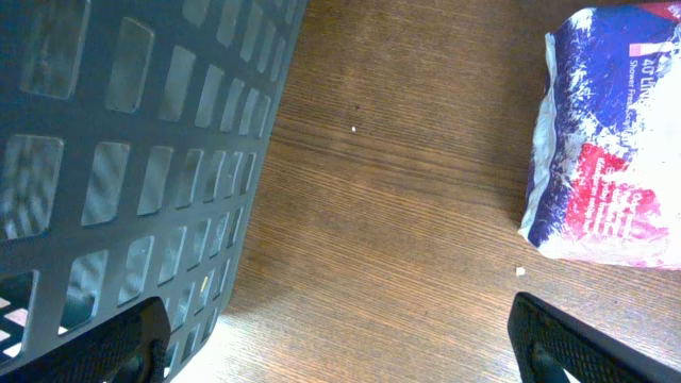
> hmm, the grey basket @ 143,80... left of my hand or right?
Left.
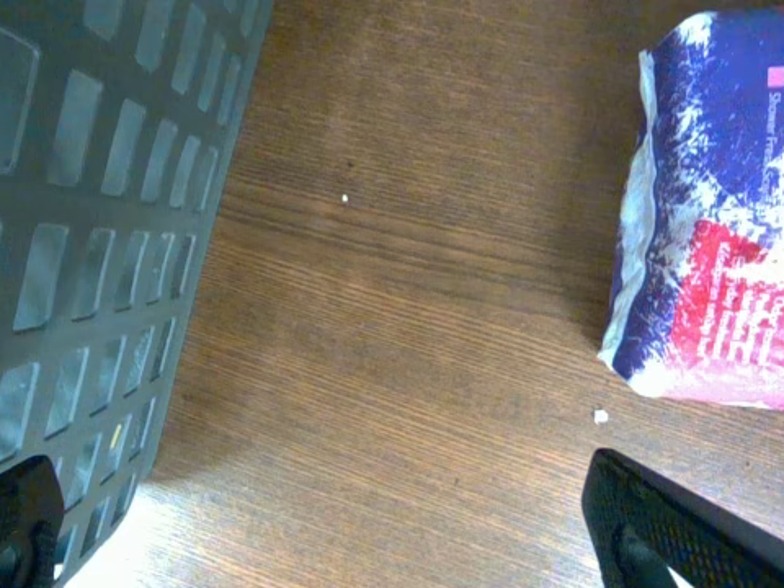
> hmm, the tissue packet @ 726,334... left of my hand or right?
Right.
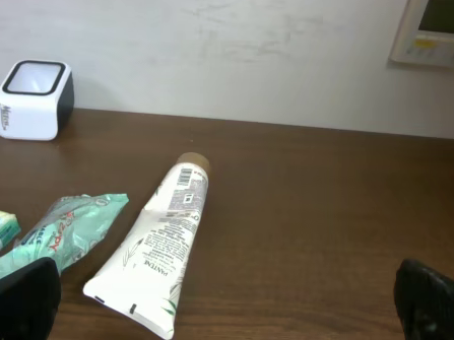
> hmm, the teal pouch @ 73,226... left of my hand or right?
Left.
